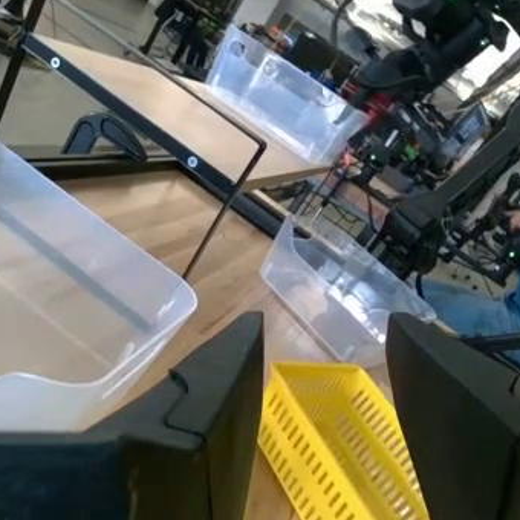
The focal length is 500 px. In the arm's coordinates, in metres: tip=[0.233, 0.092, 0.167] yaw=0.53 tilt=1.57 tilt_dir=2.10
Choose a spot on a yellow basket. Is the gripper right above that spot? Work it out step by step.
Yellow basket: at (338, 473)
Where the gripper would land: below the image
Offset right in the image ≈ 0.108 m
Offset up in the image ≈ 0.136 m
Image right, in the arm's axes = (cos(yaw), sin(yaw)) = (cos(0.53), sin(0.53)) = (0.863, 0.506)
Image up, in the arm's axes = (-sin(yaw), cos(yaw)) = (-0.506, 0.863)
Move = offset right × image right + offset up × image up = 0.108 × (0.863, 0.506) + 0.136 × (-0.506, 0.863) = (0.024, 0.172) m
Target = tip + move = (0.233, 0.092) + (0.024, 0.172) = (0.257, 0.264) m
Distance to move = √(0.024² + 0.172²) = 0.174 m
Lined up (within 0.02 m)? 0.174 ≥ 0.02, so no
